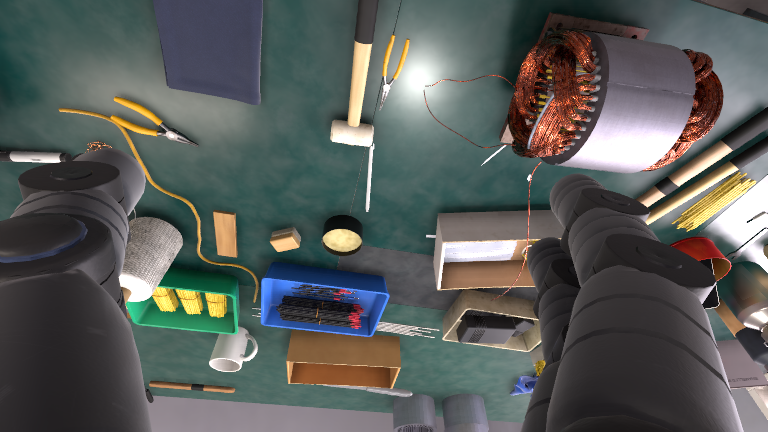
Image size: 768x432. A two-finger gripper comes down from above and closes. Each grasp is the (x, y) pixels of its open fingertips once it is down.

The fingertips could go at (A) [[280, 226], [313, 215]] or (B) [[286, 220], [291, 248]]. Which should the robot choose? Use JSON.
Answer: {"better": "B", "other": "slips"}

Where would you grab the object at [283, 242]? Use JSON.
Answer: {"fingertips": [[267, 235], [305, 236]]}

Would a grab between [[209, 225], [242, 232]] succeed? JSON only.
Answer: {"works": true}

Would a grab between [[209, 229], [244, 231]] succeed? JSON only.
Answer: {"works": true}

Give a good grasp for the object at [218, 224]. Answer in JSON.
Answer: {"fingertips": [[211, 231], [242, 235]]}

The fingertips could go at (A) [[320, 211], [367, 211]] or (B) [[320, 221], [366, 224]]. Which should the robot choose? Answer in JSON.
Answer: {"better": "B", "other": "slips"}

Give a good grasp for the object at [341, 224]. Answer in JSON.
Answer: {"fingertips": [[321, 220], [366, 224]]}

